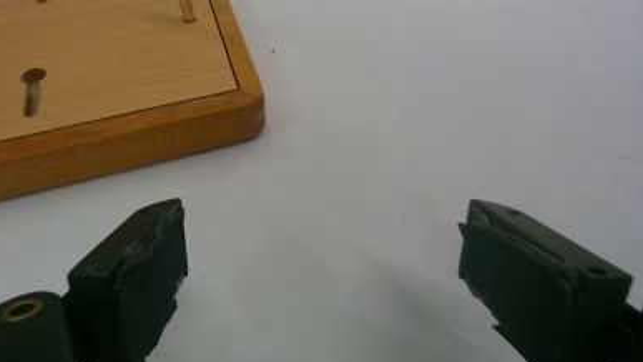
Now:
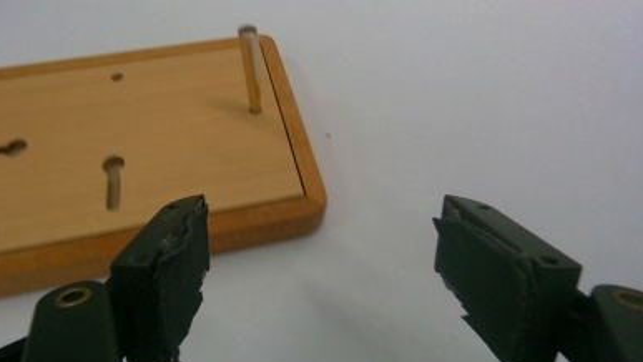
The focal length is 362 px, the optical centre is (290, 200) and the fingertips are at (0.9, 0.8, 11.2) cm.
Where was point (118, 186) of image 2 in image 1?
[38, 95]
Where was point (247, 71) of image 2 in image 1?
out of view
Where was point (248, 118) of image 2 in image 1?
[181, 27]
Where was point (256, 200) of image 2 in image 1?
[187, 98]
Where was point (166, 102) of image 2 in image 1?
[94, 18]
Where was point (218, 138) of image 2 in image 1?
[148, 46]
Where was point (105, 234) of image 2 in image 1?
[19, 137]
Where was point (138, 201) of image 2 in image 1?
[59, 106]
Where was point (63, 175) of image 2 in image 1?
out of view
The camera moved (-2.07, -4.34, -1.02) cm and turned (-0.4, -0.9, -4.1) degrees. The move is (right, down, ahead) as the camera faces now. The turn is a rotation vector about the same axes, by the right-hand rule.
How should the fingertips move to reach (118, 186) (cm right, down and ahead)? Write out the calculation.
Match in image 1: (38, 95)
Lens distortion: small
Corrected for the turn = (38, 95) rotated by (0.4, 0.9, 4.1) degrees = (54, 76)
Disparity in y = 76 - 186 = -110 px
Pixels from centre = 76 - 200 = -124 px
Depth = (focal length * move down - pixels from centre * move ahead) / disparity = (362 * (-4.34) - (-124) * (-1.02)) / (-110) = (-1571.08 - 126.48) / (-110) = -1697.56 / (-110) = 15.4 cm
Right of the camera = (x - centre x) * depth / focal length = (118 - 290) * 15.4 / 362 = -7.3 cm
Down from the camera = (y - centre y) * depth / focal length = (186 - 200) * 15.4 / 362 = -0.6 cm
From the fingertips = (right, down, depth) - fingertips = (-7.3, -0.6, 15.4) - (0.9, 0.8, 11.2) = (-8.2, -1.4, 4.2) cm
If I closed now, would that point be between the fingertips? no
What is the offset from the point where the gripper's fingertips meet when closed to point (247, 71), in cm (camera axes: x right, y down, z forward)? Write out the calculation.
Match in image 1: out of view, so can't triangulate
Estimated depth ~ 16.5 cm
Right of the camera = (x - centre x) * depth / focal length = (247 - 290) * 16.5 / 362 = -2.0 cm
Down from the camera = (y - centre y) * depth / focal length = (71 - 200) * 16.5 / 362 = -5.9 cm
From the fingertips = (right, down, depth) - fingertips = (-2.0, -5.9, 16.5) - (0.9, 0.8, 11.2) = (-2.9, -6.7, 5.3) cm
If I closed now, would that point be between the fingertips? no
